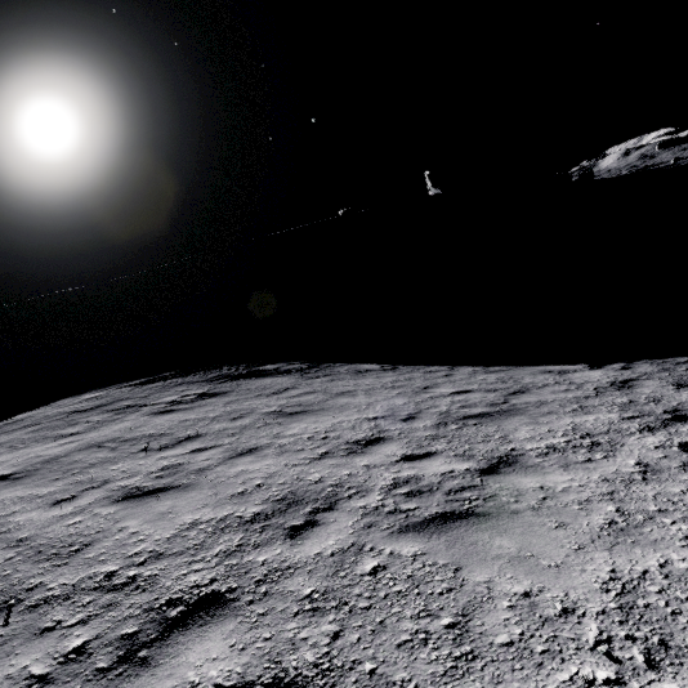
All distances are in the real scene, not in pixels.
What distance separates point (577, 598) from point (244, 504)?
11.9ft

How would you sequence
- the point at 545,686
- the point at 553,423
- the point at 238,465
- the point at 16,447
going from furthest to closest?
the point at 16,447, the point at 553,423, the point at 238,465, the point at 545,686

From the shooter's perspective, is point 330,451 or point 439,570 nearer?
point 439,570

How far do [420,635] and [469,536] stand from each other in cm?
132

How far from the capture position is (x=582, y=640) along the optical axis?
8.58 ft

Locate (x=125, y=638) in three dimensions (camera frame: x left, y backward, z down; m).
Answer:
(1.68, -3.01, 2.27)

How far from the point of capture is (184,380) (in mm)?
15945

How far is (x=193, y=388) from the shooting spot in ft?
46.6

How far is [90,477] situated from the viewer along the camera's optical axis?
6.96 metres

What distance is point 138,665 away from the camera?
2743mm

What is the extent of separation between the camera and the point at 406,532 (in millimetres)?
4082

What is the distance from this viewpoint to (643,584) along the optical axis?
307 centimetres

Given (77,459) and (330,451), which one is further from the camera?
(77,459)

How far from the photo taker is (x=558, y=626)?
2.74 m

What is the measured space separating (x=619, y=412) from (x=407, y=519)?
4.91 metres

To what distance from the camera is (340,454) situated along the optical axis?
6.58m

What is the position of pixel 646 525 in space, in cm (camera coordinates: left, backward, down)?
(-267, -381, 163)

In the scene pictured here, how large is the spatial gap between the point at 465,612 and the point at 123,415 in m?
11.4

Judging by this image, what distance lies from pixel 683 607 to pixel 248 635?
295 centimetres

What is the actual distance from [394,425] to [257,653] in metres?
5.34

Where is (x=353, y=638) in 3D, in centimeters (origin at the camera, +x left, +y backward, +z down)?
(-6, -280, 204)

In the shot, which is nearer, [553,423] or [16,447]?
[553,423]

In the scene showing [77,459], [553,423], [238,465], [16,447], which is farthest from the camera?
[16,447]
